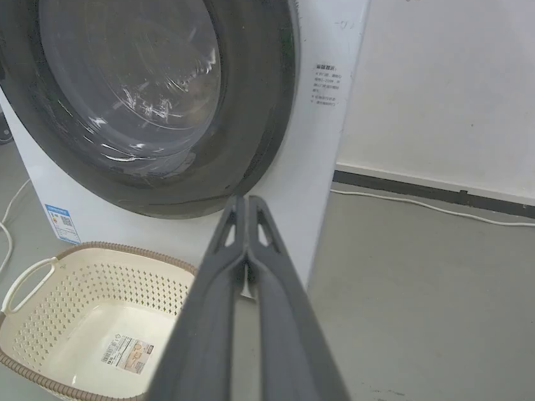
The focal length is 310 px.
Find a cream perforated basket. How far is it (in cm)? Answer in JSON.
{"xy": [80, 338], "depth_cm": 59.2}
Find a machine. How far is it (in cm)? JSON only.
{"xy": [171, 65], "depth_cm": 46.1}
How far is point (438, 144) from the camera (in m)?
0.862
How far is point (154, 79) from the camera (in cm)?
48.6
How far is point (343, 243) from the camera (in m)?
0.817
